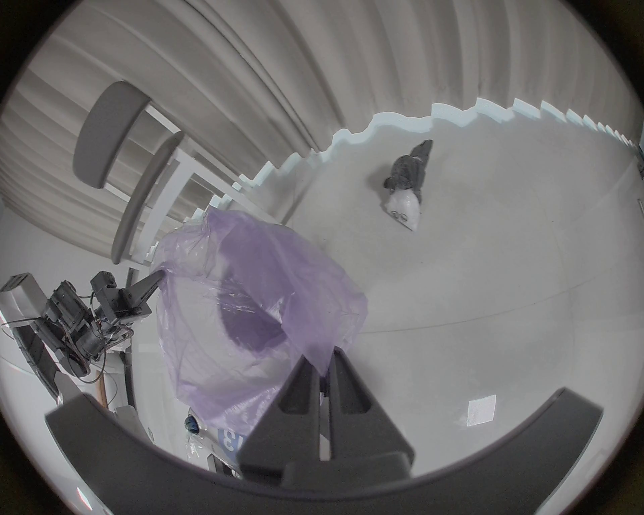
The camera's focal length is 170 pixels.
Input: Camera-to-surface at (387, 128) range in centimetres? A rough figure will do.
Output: approximately 57 centimeters
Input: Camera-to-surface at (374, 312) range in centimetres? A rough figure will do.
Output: approximately 41 centimeters
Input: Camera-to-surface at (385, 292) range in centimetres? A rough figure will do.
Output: approximately 41 centimeters
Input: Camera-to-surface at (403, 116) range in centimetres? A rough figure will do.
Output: approximately 53 centimeters
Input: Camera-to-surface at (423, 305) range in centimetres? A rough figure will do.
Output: approximately 36 centimeters
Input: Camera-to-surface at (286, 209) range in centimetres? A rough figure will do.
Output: approximately 66 centimeters
